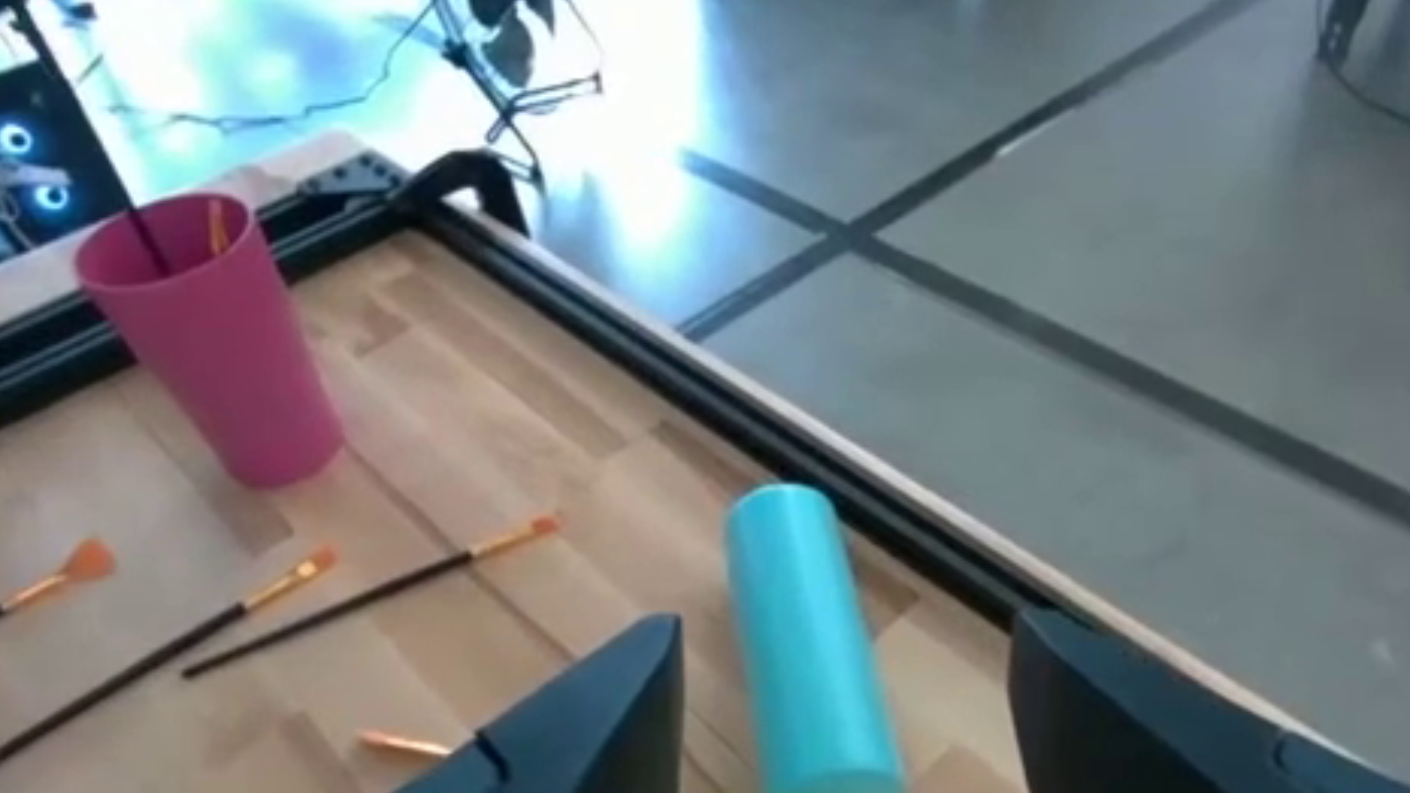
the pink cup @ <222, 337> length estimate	14.1 centimeters
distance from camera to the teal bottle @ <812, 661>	35.5 centimeters
